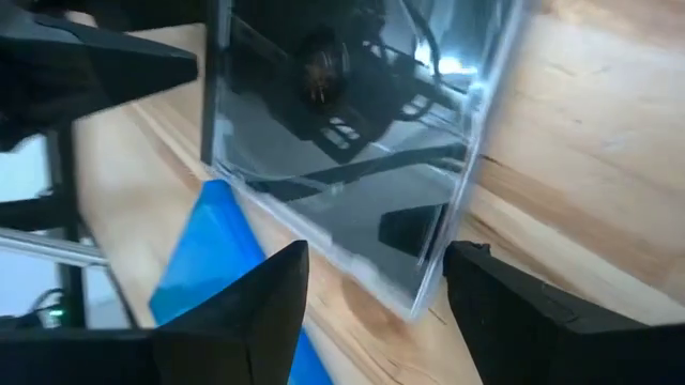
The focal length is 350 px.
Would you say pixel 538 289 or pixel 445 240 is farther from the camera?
pixel 445 240

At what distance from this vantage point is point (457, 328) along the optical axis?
0.416 ft

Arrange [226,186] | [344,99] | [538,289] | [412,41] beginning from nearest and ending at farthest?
[538,289] < [412,41] < [344,99] < [226,186]

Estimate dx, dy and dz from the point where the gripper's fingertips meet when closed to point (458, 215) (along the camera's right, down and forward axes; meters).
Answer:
(0.027, -0.011, 0.009)

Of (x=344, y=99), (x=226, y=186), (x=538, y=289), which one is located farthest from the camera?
(x=226, y=186)

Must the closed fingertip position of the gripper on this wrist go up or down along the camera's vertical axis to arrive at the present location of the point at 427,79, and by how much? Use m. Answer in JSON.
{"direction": "up", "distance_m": 0.057}

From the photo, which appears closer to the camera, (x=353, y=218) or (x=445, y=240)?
(x=445, y=240)

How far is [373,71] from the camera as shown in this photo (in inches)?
5.05

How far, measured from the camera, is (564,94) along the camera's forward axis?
0.093 meters

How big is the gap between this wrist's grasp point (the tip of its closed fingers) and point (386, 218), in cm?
3.0

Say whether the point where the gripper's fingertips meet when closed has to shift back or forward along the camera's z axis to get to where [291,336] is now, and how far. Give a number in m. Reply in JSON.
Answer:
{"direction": "back", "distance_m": 0.026}

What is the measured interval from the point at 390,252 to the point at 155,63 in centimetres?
12.5

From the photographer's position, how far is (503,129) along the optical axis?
10.4 cm

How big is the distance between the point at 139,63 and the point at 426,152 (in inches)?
4.81

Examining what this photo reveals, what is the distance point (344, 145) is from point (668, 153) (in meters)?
0.100

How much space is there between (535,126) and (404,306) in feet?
0.274

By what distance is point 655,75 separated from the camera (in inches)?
3.20

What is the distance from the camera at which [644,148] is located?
8.5 centimetres

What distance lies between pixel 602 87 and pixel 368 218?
8.8 cm

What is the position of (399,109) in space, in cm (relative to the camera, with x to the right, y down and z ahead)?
(1.9, -3.0, 12.4)

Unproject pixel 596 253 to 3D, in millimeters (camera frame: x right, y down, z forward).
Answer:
(69, 17, 95)

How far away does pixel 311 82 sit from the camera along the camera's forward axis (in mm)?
148

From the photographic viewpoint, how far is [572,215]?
9.7cm

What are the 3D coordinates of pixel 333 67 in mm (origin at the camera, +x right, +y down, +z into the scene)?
(-6, -51, 139)

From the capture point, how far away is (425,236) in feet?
0.419

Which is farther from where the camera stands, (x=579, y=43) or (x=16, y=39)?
(x=16, y=39)
